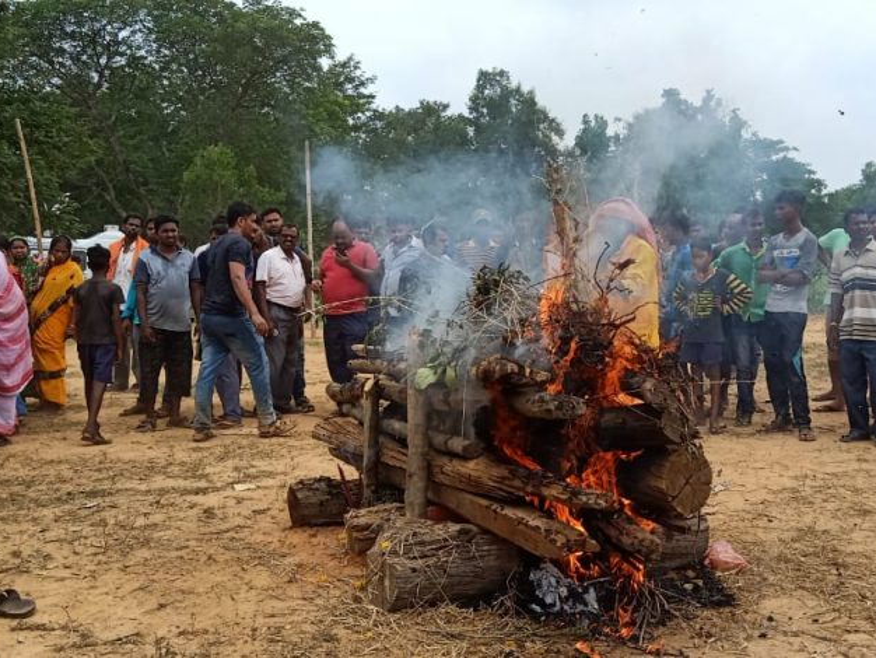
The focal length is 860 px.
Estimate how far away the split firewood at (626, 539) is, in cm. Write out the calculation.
Endpoints: (589, 523), (663, 544)
Real size ≈ 33.4 cm
Size in the image = √((663 - 589)² + (544 - 523)²) = 77 px
Distance from the camera = focal length · real size / size in the image = 860 · 33.4 / 77 = 373.0 cm
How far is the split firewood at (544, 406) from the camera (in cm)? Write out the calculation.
Endpoints: (511, 401), (585, 411)
Real size ≈ 32.6 cm
Size in the image = √((585 - 511)² + (411 - 401)²) = 75 px
Distance from the camera = focal length · real size / size in the image = 860 · 32.6 / 75 = 373.8 cm
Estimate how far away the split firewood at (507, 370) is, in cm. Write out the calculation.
Endpoints: (473, 370), (551, 374)
Real size ≈ 34.5 cm
Size in the image = √((551 - 473)² + (374 - 370)²) = 78 px
Distance from the camera = focal length · real size / size in the image = 860 · 34.5 / 78 = 380.4 cm
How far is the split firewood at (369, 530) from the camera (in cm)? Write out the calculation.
Endpoints: (399, 503), (350, 553)
Real size ≈ 37.0 cm
Size in the image = √((399 - 350)² + (553 - 503)²) = 70 px
Distance from the camera = focal length · real size / size in the image = 860 · 37.0 / 70 = 454.6 cm
